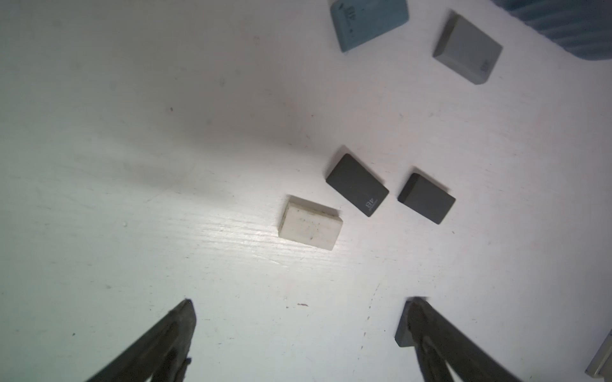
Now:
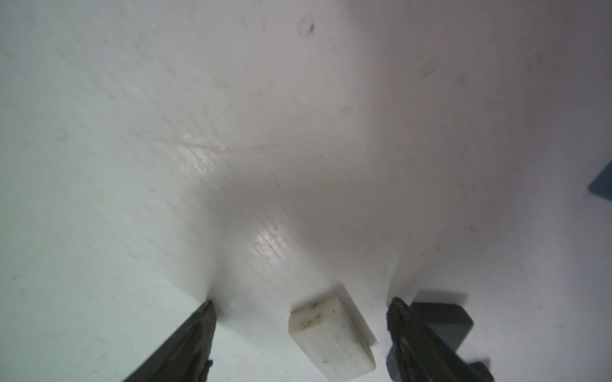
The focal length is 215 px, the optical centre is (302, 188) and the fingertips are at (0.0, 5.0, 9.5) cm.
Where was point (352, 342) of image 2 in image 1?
[312, 215]
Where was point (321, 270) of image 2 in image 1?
[268, 196]
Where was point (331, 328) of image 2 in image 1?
[293, 216]
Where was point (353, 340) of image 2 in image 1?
[311, 214]
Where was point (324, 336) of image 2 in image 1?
[294, 223]
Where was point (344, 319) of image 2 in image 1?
[295, 207]
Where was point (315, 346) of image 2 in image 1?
[297, 233]
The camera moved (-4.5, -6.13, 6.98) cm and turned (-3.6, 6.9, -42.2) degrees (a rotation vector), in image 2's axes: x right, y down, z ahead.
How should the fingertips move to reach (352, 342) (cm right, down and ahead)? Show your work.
Same point in image 1: (312, 215)
Lens distortion: small
Without the rotation = (312, 215) rotated by (3.6, -6.9, 42.2) degrees = (272, 193)
Parallax in y = 193 - 342 = -149 px
Pixels from centre = 193 - 188 = 5 px
Depth = (focal length · move down - pixels from centre · move ahead) / parallax = (215 · (-6.13) - 5 · 6.98) / (-149) = (-1317.95 - 34.9) / (-149) = -1352.85 / (-149) = 9.1 cm
Right of the camera ≈ 2.1 cm
Down from the camera ≈ 6.1 cm
Offset = (right, down, depth) - fingertips = (2.1, 6.1, 9.1) - (0.0, 5.0, 9.5) = (2.1, 1.1, -0.4) cm
Is that point where the fingertips would close? maybe
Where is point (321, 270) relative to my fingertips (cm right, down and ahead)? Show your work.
Same point in image 1: (268, 196)
Lens distortion: small
Without the rotation = (268, 196) rotated by (3.6, -6.9, 42.2) degrees = (251, 149)
Parallax in y = 149 - 270 = -121 px
Pixels from centre = 149 - 188 = -39 px
Depth = (focal length · move down - pixels from centre · move ahead) / parallax = (215 · (-6.13) - (-39) · 6.98) / (-121) = (-1317.95 - (-272.22)) / (-121) = -1045.73 / (-121) = 8.6 cm
Right of the camera ≈ 0.8 cm
Down from the camera ≈ 3.1 cm
Offset = (right, down, depth) - fingertips = (0.8, 3.1, 8.6) - (0.0, 5.0, 9.5) = (0.8, -1.9, -0.9) cm
Is that point where the fingertips would close? no
